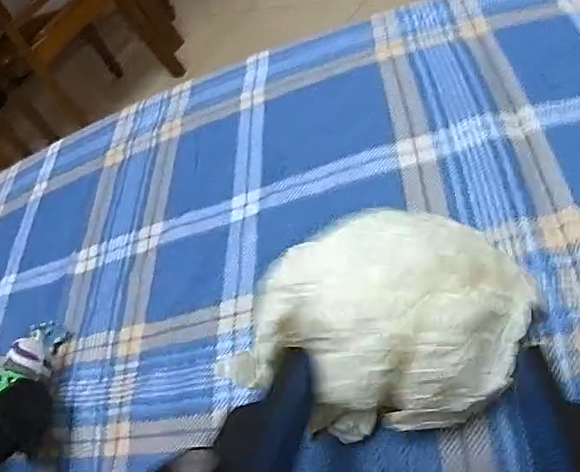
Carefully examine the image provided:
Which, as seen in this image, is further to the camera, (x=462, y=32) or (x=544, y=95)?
(x=462, y=32)

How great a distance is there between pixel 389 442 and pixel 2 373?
0.149 meters

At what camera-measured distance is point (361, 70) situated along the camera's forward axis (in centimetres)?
21.9

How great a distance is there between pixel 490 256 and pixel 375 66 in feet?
0.432

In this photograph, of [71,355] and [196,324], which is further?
[71,355]

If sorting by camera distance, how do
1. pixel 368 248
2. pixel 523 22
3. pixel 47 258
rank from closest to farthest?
pixel 368 248
pixel 523 22
pixel 47 258

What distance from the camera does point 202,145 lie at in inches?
9.32

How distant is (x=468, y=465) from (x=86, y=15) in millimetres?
1439

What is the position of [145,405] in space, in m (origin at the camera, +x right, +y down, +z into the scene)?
(-0.051, 0.056, 0.167)

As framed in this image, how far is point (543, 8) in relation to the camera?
7.64 inches

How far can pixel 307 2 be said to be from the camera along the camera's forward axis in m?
1.509

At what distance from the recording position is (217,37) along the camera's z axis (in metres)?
1.622

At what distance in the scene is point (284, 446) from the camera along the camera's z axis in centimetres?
9.0

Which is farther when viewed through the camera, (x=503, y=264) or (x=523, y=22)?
(x=523, y=22)

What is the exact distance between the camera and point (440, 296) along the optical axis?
10.3 centimetres

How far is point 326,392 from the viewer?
0.111 metres

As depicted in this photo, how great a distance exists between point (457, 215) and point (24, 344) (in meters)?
0.164

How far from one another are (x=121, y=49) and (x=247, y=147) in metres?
2.005

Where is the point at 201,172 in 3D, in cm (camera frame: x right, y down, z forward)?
(-3.9, -2.7, 22.5)

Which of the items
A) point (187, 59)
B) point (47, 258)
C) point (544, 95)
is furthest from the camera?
point (187, 59)

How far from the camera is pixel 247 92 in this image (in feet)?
0.809

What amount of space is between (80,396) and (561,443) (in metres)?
0.169

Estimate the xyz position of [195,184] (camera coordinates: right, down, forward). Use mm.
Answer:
(-41, -21, 223)
